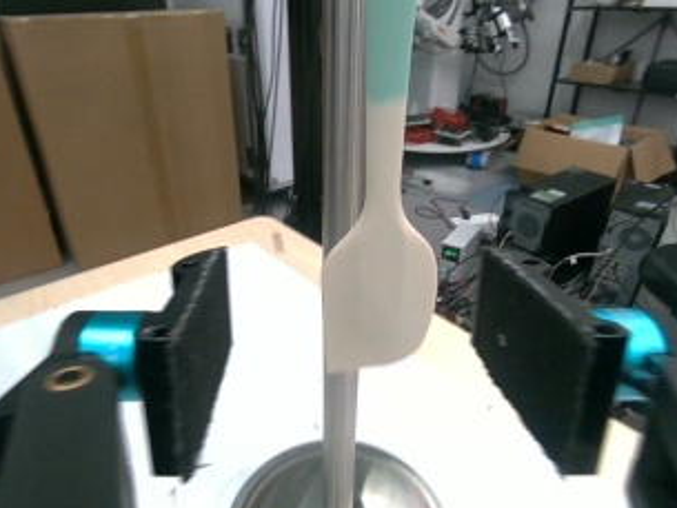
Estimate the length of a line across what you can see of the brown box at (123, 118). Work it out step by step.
Physical span ~ 76.2 cm
Endpoints: (41, 144), (230, 87)
Span in pixels = sqrt((230 - 41)**2 + (144 - 87)**2) = 197 px
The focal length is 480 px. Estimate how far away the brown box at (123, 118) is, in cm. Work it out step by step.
Depth = focal length * physical span / span in pixels = 480 * 76.2 / 197 = 185.7 cm
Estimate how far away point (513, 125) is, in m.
3.078
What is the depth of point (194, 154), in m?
2.005
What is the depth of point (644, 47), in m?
2.622
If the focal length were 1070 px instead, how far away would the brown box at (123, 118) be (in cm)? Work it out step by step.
Depth = focal length * physical span / span in pixels = 1070 * 76.2 / 197 = 413.9 cm
